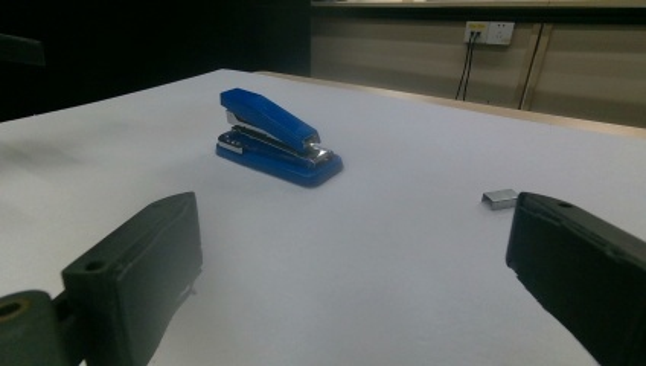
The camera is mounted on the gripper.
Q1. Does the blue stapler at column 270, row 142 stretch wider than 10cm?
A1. Nope.

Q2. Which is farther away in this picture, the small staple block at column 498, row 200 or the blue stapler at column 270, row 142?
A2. The blue stapler.

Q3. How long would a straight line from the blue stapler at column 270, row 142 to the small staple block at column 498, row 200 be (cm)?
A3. About 19.3cm.

